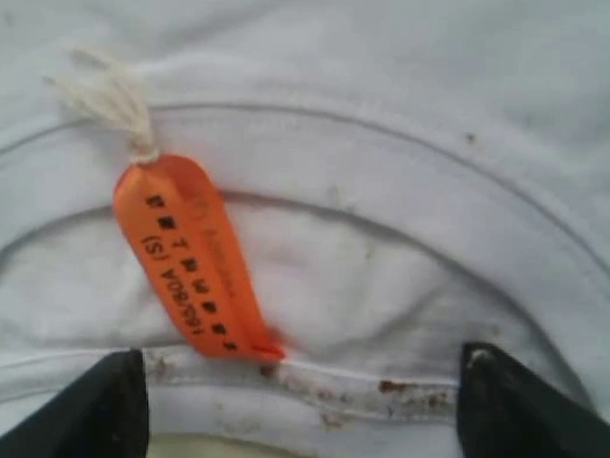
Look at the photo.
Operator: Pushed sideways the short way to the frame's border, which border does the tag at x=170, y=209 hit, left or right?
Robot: left
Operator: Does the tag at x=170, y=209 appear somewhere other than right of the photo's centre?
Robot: yes
